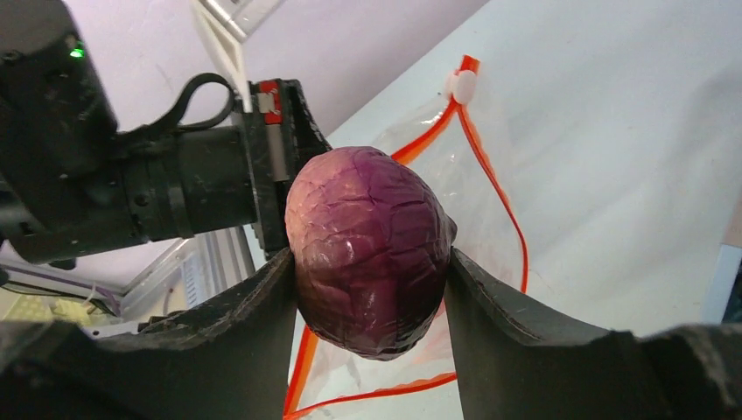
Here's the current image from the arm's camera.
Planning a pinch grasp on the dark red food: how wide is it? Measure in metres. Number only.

0.05

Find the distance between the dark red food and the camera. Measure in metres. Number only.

0.11

